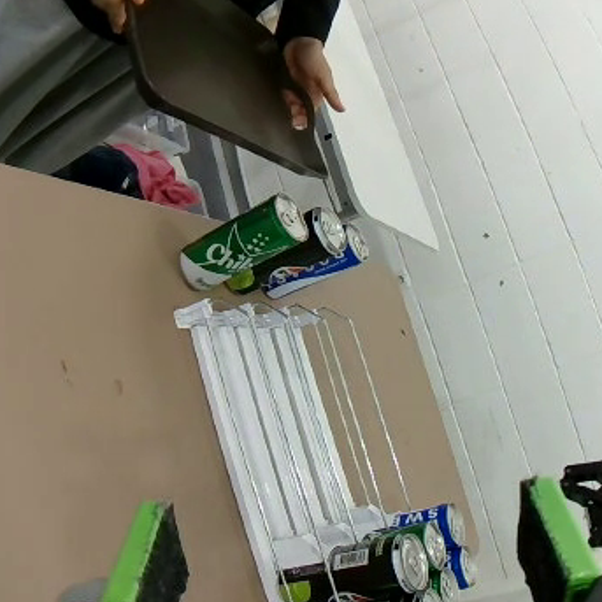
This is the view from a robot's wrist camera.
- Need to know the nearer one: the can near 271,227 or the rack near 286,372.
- The can.
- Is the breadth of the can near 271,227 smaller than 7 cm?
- Yep.
